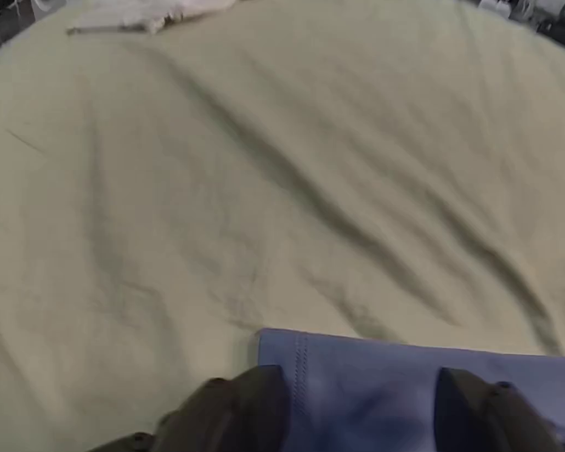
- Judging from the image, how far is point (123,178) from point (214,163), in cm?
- 6.0 centimeters.
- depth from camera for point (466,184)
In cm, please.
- 17.8 centimeters.
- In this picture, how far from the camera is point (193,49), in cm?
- 28.1 centimeters.
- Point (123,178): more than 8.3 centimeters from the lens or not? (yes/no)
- Yes.
